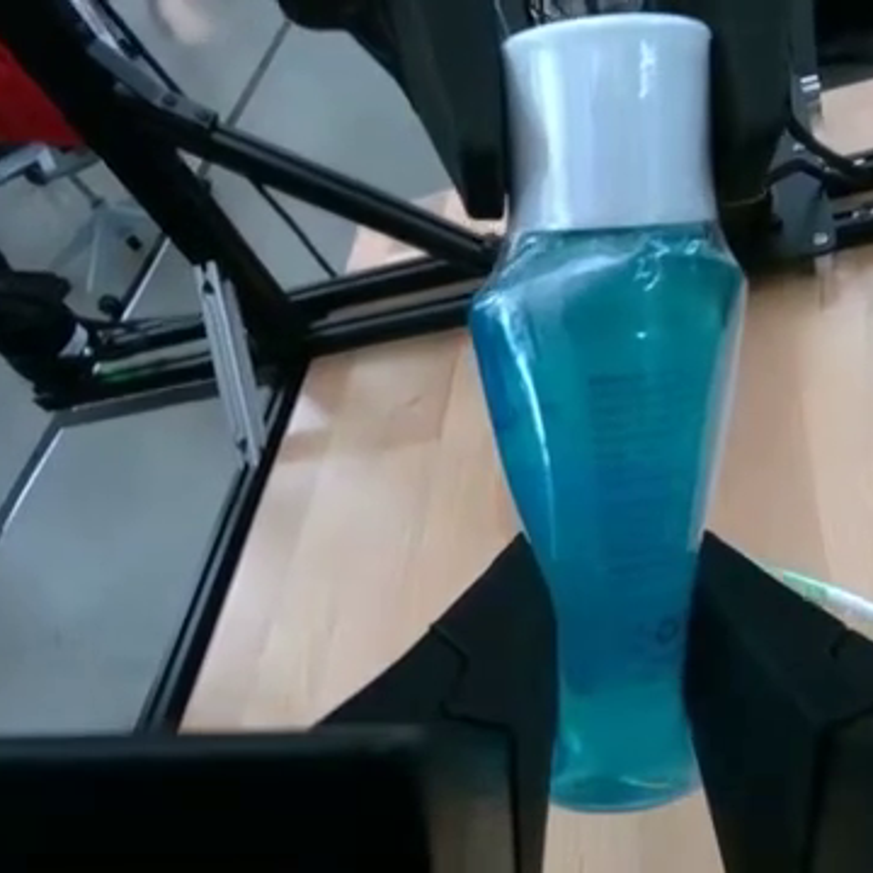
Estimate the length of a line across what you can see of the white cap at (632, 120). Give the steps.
Real size ~ 2.1 cm
Opposite edges: (510, 126), (709, 117)
Apparent size = sqrt((709 - 510)**2 + (126 - 117)**2) = 199 px
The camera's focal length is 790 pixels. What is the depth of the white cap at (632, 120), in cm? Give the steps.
Distance = focal length * real size / apparent size = 790 * 2.1 / 199 = 8.3 cm
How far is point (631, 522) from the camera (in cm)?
8.6
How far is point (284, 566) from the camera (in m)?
0.516
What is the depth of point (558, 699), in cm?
9.2
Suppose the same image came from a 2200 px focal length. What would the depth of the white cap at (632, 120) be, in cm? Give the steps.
Distance = focal length * real size / apparent size = 2200 * 2.1 / 199 = 23.2 cm
